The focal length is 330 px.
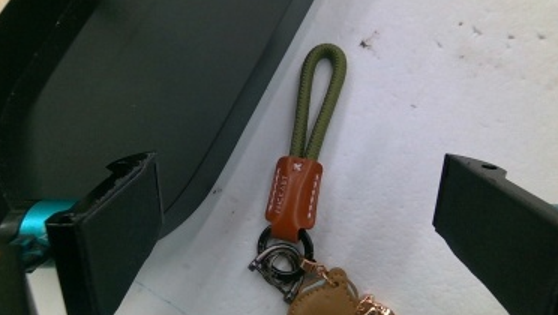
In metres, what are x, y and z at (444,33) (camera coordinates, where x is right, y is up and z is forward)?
(0.090, 0.067, 0.179)

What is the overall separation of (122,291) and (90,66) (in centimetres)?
17.3

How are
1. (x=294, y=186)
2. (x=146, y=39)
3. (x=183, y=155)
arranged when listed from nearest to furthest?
1. (x=294, y=186)
2. (x=183, y=155)
3. (x=146, y=39)

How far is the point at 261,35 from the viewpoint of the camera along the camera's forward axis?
0.616 feet

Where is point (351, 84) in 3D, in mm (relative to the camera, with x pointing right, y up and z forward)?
(39, 40, 178)

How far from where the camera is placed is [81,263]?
0.200 ft

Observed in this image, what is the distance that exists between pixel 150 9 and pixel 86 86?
2.49 inches

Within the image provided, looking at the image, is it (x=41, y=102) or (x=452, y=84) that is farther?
(x=41, y=102)

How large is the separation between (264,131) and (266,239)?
57 millimetres

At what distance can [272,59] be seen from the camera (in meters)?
0.171

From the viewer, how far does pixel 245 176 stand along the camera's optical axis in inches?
6.79

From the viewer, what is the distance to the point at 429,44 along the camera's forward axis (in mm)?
178

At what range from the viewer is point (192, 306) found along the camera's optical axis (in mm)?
160

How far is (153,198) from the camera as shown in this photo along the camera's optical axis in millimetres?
91

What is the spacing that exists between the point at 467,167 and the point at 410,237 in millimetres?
79

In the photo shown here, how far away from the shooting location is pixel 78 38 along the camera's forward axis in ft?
0.668

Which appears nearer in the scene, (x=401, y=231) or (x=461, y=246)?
(x=461, y=246)
